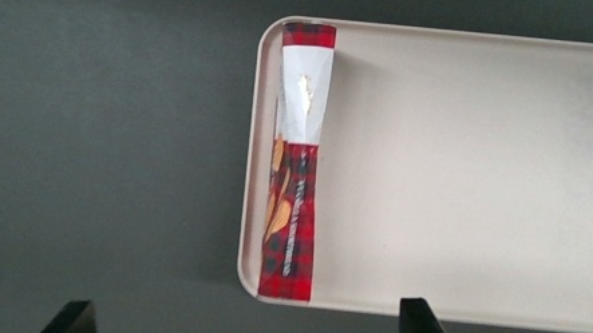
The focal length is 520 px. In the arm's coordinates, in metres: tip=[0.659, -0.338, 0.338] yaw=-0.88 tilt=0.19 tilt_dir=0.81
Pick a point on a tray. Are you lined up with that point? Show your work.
Tray: at (490, 167)
Spot straight below the gripper: (272, 213)
Offset right in the image: about 0.200 m
Offset up in the image: about 0.029 m
Image right, in the arm's axes = (cos(yaw), sin(yaw)) = (cos(-0.88), sin(-0.88)) = (0.637, -0.771)
Image up, in the arm's axes = (-sin(yaw), cos(yaw)) = (0.771, 0.637)
Move = offset right * image right + offset up * image up = 0.200 * (0.637, -0.771) + 0.029 * (0.771, 0.637) = (0.150, -0.136) m
New position = tip + move = (0.659, -0.338) + (0.150, -0.136) = (0.809, -0.474) m
Length of the move = sqrt(0.150^2 + (-0.136)^2) = 0.202 m
Lined up (within 0.02 m)? 0.202 >= 0.02, so no
